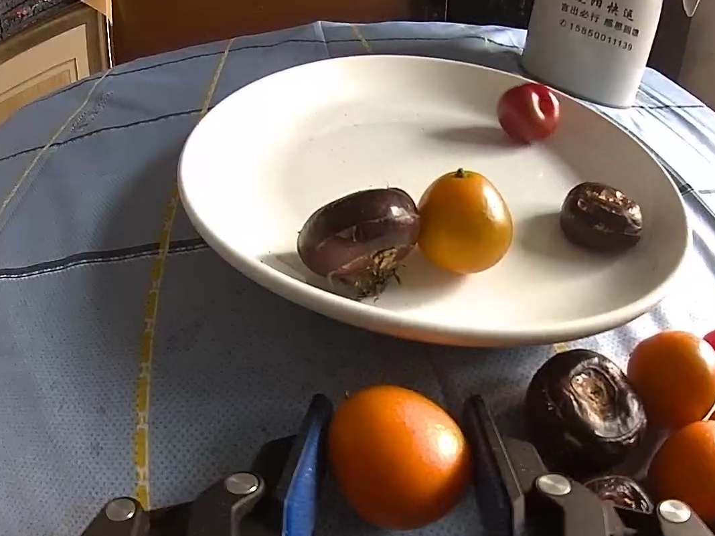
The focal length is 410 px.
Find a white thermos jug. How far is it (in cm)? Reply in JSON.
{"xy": [597, 5], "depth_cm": 28.1}
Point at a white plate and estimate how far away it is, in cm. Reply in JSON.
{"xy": [307, 135], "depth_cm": 22.9}
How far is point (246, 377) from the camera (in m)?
0.136
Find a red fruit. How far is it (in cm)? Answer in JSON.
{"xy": [527, 108], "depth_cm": 22.2}
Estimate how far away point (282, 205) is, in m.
0.185
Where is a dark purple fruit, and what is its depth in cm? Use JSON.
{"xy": [355, 241], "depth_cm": 12.5}
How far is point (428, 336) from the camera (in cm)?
10.9
